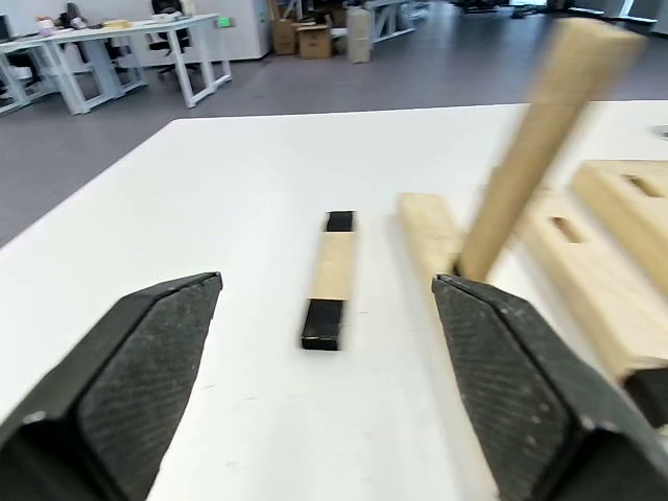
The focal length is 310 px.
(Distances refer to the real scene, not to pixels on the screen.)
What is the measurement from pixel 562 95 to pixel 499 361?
85 mm

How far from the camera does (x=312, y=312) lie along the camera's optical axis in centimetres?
19.0

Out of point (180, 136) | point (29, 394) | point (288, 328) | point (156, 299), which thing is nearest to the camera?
point (29, 394)

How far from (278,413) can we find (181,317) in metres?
0.103

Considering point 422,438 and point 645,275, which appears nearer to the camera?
point 422,438

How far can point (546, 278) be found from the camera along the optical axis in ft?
0.697

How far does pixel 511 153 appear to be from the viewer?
11.5 centimetres

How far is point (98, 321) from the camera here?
63 millimetres

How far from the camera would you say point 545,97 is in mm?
99

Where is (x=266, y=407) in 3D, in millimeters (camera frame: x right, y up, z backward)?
(-35, -72, -163)

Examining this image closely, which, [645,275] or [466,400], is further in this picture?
[645,275]

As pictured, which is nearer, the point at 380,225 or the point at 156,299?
the point at 156,299

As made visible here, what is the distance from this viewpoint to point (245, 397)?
0.549 ft

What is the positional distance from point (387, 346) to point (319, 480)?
7.6 centimetres

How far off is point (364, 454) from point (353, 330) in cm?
6.8

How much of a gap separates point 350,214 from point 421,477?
190 mm

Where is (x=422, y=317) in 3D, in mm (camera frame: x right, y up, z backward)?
(55, -31, -197)

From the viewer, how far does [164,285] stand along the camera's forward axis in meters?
0.079

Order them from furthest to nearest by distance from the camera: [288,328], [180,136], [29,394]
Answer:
[180,136] > [288,328] > [29,394]

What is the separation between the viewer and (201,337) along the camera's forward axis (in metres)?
0.087

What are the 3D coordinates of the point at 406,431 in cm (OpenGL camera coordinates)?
(3.4, -7.7, -14.9)

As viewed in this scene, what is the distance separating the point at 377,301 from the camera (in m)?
0.210
